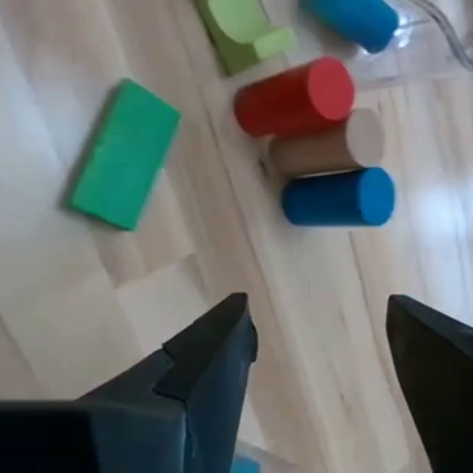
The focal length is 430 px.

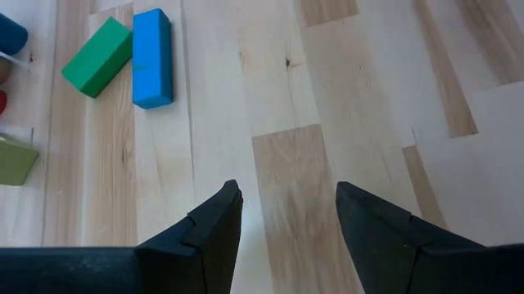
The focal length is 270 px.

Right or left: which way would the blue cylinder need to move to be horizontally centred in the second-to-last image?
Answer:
left
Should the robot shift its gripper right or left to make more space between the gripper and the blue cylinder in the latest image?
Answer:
right
